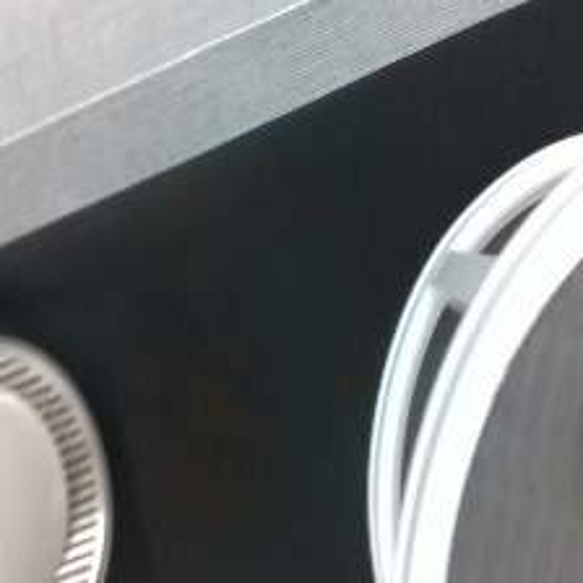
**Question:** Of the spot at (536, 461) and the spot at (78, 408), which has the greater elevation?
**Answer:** the spot at (536, 461)

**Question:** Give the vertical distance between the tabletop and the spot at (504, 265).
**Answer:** 16.8 centimeters

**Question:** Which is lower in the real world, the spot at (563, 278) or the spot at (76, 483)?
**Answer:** the spot at (76, 483)

